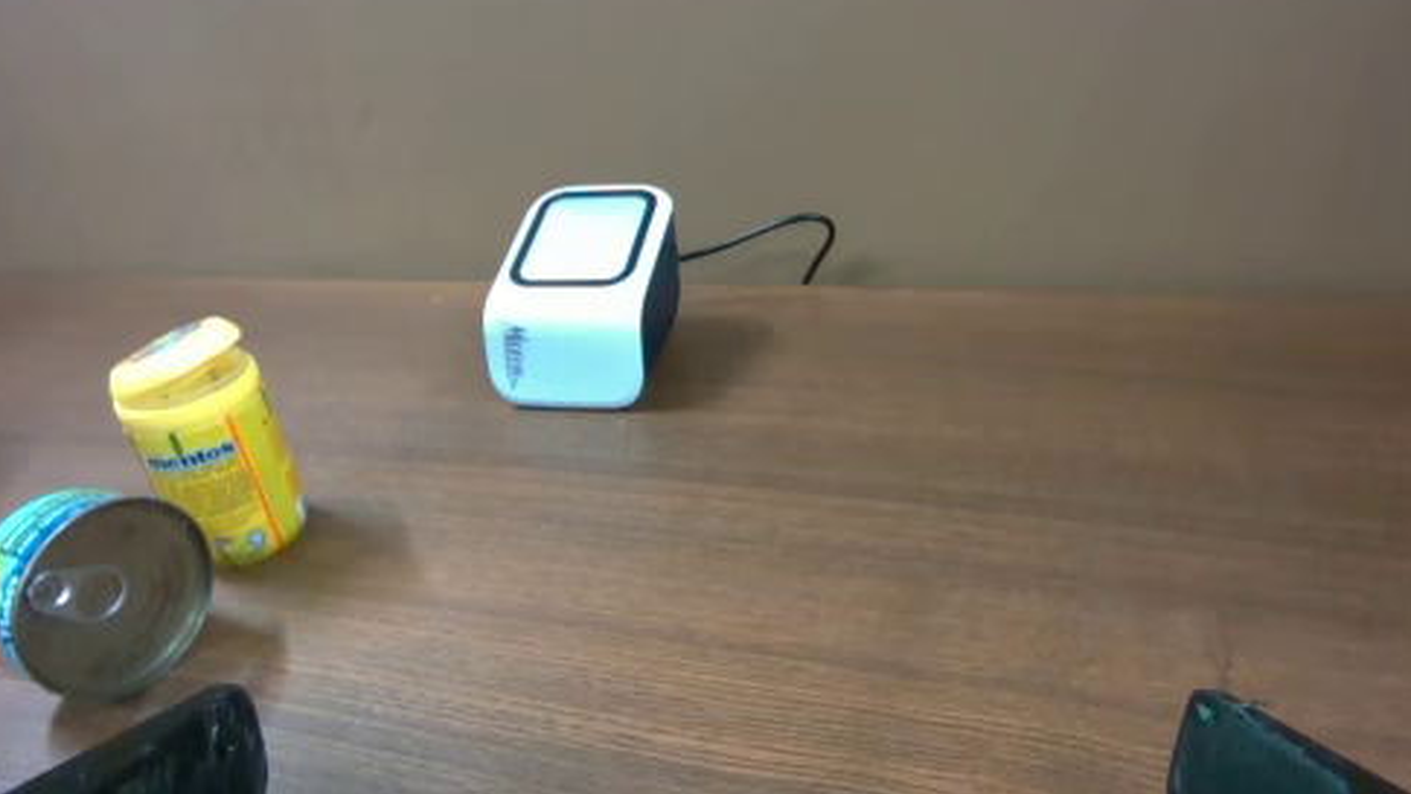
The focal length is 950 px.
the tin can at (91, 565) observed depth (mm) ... 334
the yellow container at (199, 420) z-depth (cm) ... 38.5
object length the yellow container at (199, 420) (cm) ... 10.4
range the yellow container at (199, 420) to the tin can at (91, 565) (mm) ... 72
